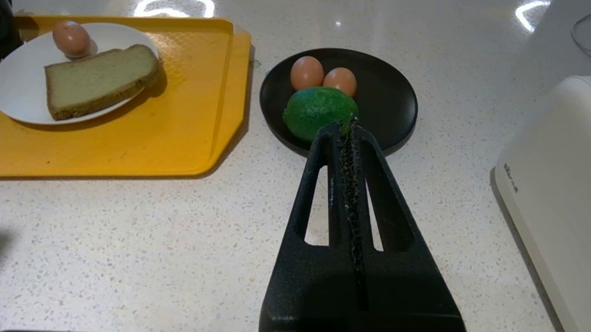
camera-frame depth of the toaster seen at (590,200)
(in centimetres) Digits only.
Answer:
28
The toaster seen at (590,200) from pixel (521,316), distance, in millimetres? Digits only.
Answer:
129
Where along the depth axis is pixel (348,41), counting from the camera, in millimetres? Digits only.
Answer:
575
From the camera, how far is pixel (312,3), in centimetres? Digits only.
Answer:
64
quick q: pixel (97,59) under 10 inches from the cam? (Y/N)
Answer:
N
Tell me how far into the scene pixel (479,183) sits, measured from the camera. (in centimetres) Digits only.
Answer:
43
